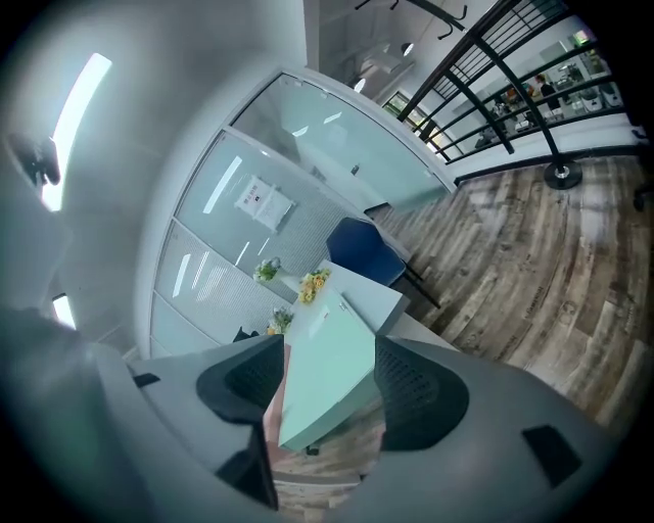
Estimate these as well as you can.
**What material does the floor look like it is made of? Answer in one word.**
Wood

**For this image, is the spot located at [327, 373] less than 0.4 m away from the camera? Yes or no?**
yes

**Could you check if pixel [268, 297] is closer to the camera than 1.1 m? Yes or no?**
no

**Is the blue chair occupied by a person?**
No, it's empty.

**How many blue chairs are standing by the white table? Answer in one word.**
One

